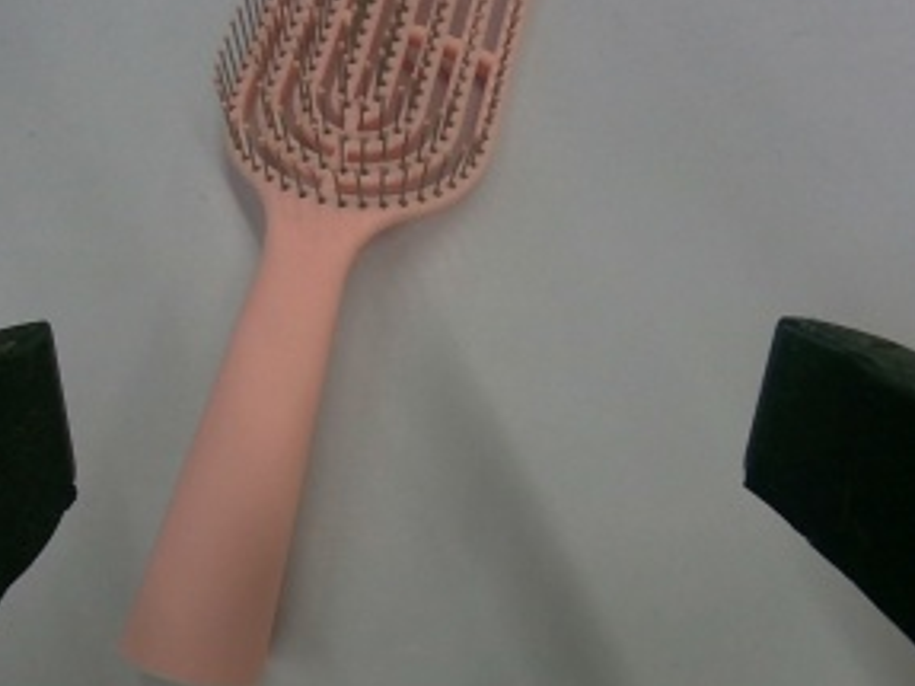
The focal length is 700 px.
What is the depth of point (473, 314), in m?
0.179
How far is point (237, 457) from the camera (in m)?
0.146
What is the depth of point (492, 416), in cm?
17.3
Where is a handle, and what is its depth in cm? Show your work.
Pixel: (266, 438)
Opposite edges: (185, 681), (328, 207)
Span in the image = √((328 - 185)² + (681 - 207)²) = 495 px
True span ≈ 10.6 cm
Distance from the camera = focal length × true span / span in the image = 700 × 10.6 / 495 = 15.0 cm
